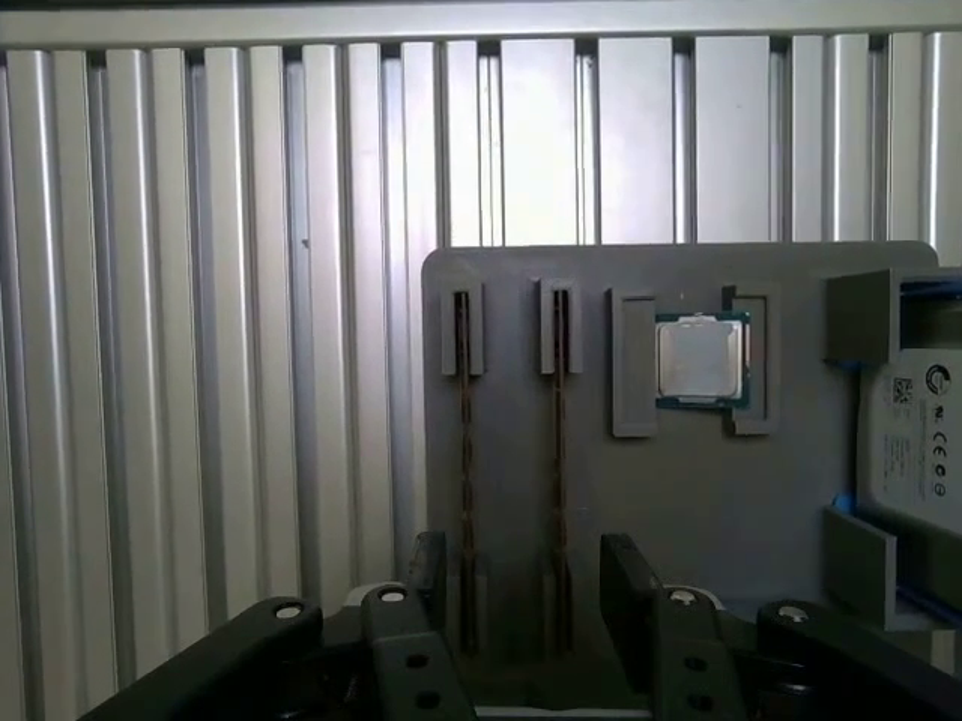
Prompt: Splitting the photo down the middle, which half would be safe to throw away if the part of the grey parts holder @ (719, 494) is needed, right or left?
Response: left

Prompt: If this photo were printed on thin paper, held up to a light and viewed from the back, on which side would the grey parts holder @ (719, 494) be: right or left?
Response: left

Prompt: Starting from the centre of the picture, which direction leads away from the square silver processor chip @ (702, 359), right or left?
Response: left

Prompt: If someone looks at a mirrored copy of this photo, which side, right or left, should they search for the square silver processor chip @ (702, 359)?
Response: left

